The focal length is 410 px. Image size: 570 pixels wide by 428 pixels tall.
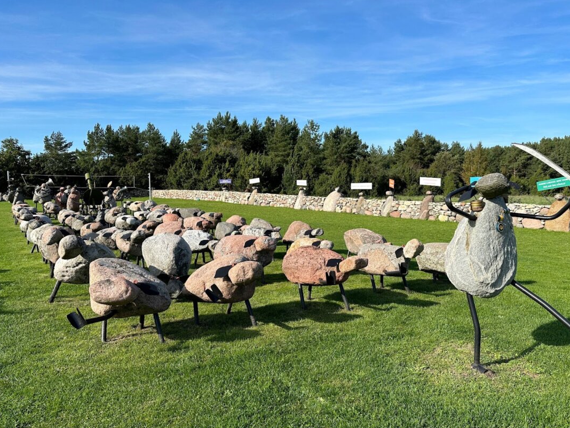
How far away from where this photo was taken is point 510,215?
11.9 ft

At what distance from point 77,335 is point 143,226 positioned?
3334 mm

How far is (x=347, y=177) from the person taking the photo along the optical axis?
33.7m

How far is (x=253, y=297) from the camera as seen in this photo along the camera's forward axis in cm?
644

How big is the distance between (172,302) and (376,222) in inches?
499

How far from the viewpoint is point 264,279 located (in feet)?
25.0

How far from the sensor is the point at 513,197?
2520cm

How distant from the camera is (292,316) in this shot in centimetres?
550

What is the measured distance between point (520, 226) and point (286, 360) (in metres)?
14.7

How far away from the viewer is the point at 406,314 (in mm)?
5552

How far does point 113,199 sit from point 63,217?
732 cm

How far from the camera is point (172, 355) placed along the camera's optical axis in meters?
4.27

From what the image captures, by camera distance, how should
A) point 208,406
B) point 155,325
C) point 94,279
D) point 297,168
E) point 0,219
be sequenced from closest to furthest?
point 208,406
point 94,279
point 155,325
point 0,219
point 297,168

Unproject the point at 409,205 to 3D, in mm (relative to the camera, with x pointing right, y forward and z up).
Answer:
(6109, 19954, 393)

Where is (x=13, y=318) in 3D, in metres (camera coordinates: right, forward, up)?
(-3.52, 5.39, -1.35)

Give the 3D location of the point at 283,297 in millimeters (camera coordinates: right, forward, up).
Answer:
(-28, 6412, -1319)

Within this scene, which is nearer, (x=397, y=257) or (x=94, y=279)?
(x=94, y=279)

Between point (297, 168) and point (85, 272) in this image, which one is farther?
point (297, 168)

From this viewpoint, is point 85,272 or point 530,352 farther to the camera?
point 85,272

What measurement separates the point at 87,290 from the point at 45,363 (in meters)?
2.77

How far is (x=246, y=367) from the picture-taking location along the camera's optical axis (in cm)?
398

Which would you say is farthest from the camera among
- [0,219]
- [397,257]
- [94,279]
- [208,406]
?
[0,219]

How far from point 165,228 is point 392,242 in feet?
21.9
